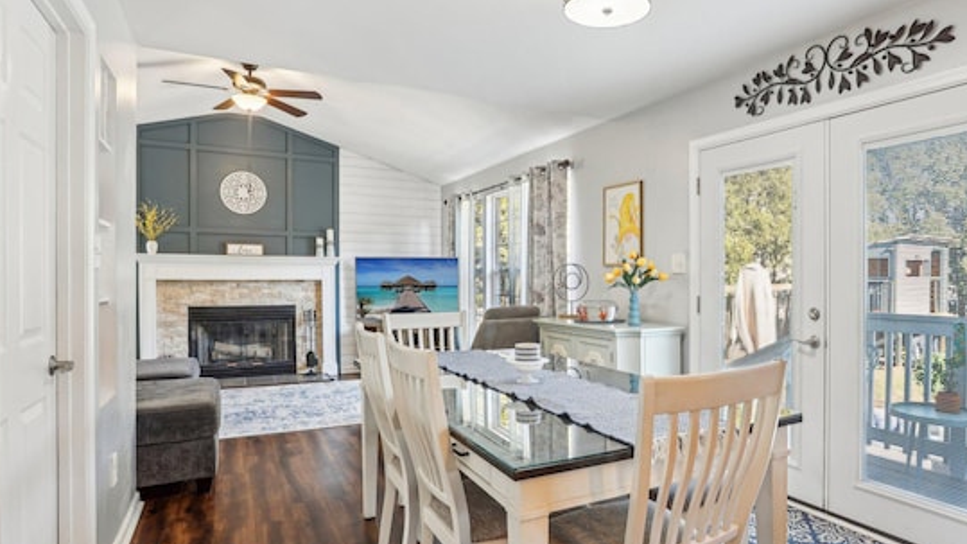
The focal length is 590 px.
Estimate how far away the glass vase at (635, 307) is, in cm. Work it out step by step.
Edge pixels: (634, 289), (634, 326)
Actual size ≈ 25.4 cm
Apparent size = 326 - 289 = 37 px
Depth = focal length · actual size / apparent size = 590 · 25.4 / 37 = 405.0 cm
